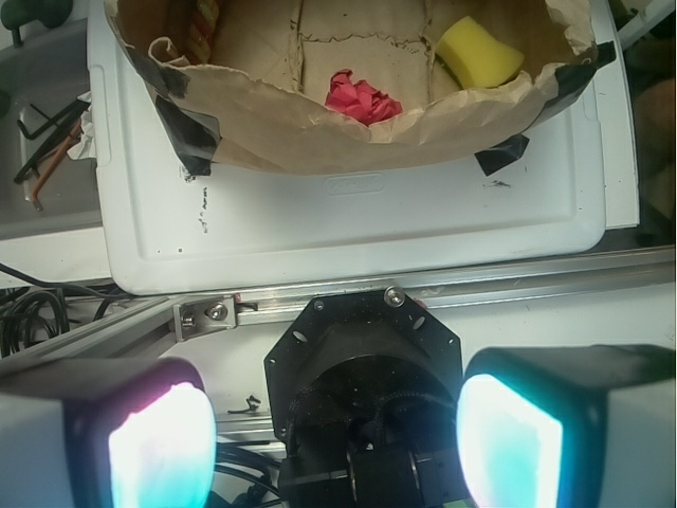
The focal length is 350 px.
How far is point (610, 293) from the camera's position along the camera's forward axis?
10.65 inches

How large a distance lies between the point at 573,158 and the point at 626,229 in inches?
2.94

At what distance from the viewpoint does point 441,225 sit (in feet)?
0.889

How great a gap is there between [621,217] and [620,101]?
102mm

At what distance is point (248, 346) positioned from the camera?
0.903 ft

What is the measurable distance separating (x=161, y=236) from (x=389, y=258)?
0.591ft

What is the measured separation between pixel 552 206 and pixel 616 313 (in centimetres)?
10.5

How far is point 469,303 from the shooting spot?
0.271 meters

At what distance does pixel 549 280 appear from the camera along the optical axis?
0.886ft

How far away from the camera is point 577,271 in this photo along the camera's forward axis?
0.884 ft

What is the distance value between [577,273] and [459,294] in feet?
0.325

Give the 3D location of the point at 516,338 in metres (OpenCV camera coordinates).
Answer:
(0.154, 0.063, 0.270)

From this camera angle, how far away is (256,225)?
273 mm

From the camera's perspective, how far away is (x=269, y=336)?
27.5 centimetres

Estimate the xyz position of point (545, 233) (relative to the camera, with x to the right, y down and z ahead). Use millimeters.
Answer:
(175, -20, 266)

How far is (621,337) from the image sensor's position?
0.879 ft

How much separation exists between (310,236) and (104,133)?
18.8 cm

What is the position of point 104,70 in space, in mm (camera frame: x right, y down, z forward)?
(-180, -156, 271)
